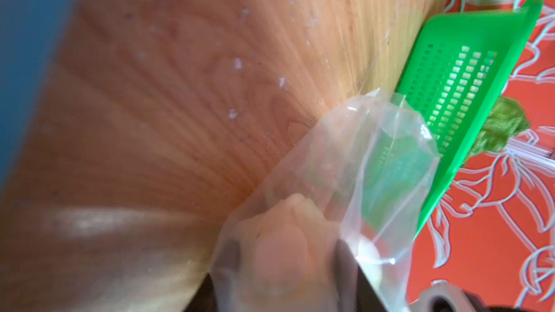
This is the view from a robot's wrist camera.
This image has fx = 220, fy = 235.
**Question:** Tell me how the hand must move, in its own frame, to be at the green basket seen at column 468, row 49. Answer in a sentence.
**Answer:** Shift 0.201 m to the right, 0.055 m up and 0.192 m forward.

